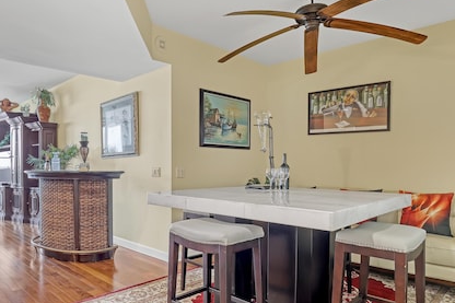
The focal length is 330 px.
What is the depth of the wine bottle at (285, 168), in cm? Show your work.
Edges: (282, 155), (289, 188)
True span ≈ 24.7 cm
Apparent span = √((289 - 282)² + (188 - 155)²) = 34 px
Depth = focal length · true span / apparent span = 330 · 24.7 / 34 = 239.7 cm
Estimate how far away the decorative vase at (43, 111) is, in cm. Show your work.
Edges: (42, 101), (42, 122)
True span ≈ 36.8 cm
Apparent span = 122 - 101 = 21 px
Depth = focal length · true span / apparent span = 330 · 36.8 / 21 = 578.3 cm
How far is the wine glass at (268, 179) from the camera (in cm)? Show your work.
Edges: (269, 167), (268, 188)
True span ≈ 15.6 cm
Apparent span = √((269 - 268)² + (188 - 167)²) = 21 px
Depth = focal length · true span / apparent span = 330 · 15.6 / 21 = 245.1 cm
